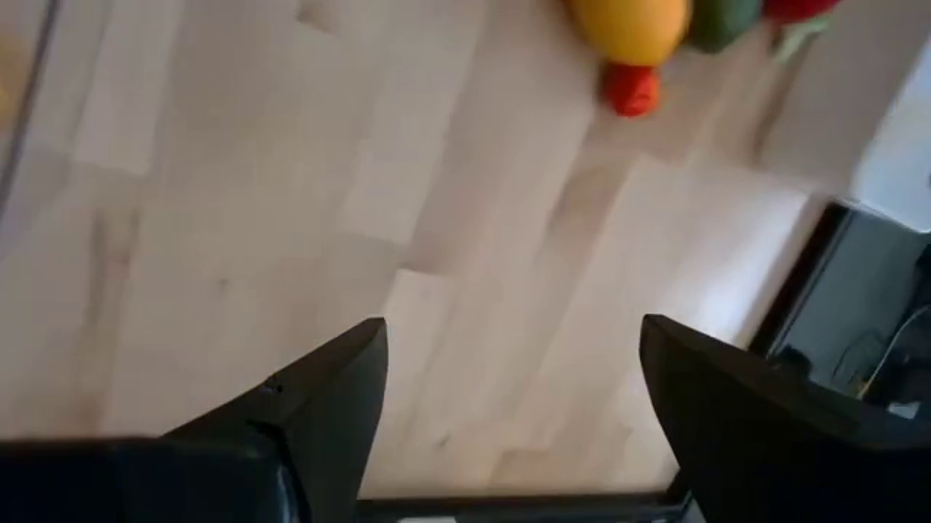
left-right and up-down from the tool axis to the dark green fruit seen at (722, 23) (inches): right 5.5, then up 3.5
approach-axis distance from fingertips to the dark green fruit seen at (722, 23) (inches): 8.4
